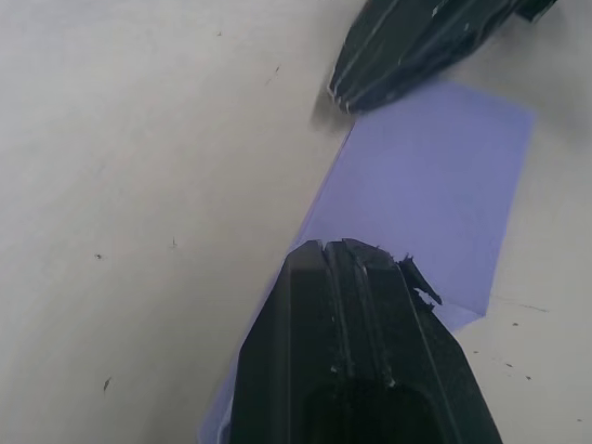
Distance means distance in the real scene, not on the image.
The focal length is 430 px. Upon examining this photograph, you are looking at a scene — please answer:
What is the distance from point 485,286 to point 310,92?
7.6 cm

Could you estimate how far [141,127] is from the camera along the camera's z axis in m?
0.124

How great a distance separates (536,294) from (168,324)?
0.094 metres

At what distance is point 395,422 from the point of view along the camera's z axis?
5.5cm

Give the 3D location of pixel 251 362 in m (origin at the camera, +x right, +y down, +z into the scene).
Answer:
(-0.007, 0.021, 0.065)

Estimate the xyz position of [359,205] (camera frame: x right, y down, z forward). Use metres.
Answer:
(0.016, -0.004, 0.109)

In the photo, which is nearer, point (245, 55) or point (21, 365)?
point (21, 365)

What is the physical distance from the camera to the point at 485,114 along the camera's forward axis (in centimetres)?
12.8

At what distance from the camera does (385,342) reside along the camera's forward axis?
0.061 metres

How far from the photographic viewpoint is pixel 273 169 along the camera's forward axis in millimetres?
120

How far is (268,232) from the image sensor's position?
0.363ft

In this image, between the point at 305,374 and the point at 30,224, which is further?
the point at 30,224

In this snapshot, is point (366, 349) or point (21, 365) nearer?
point (366, 349)

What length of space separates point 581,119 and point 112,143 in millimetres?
148

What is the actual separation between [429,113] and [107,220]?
0.311ft

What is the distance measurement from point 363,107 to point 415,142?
18mm

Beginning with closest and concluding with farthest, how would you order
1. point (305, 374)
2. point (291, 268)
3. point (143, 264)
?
point (305, 374)
point (291, 268)
point (143, 264)

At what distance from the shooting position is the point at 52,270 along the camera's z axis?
105 millimetres

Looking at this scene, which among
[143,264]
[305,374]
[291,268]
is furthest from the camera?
[143,264]

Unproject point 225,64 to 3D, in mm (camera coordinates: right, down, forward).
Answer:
(-23, -51, 137)

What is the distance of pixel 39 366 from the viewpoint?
0.095m

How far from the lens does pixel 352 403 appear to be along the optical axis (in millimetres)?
55

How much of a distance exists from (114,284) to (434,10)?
0.100 meters
